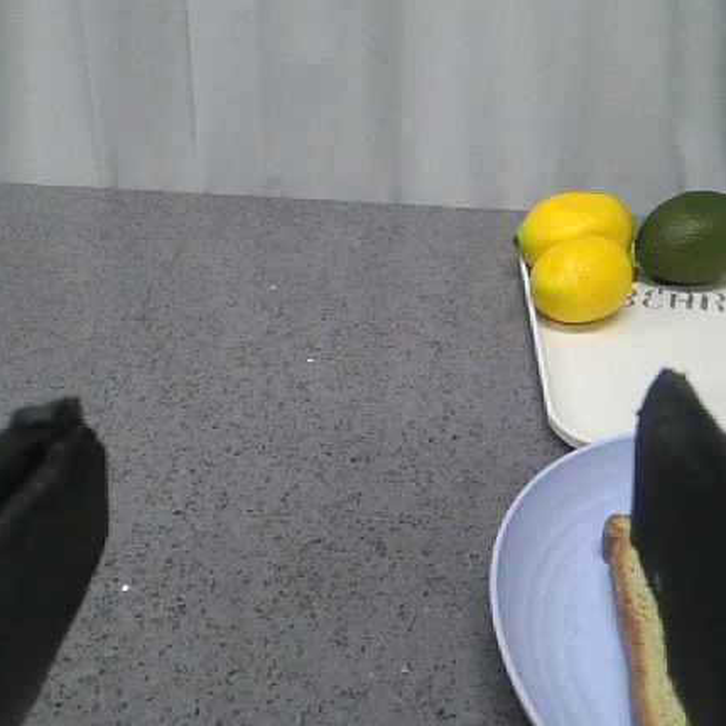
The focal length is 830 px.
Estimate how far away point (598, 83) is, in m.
0.704
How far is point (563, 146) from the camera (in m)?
0.730
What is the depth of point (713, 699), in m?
0.088
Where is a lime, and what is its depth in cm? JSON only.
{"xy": [698, 235], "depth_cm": 57.9}
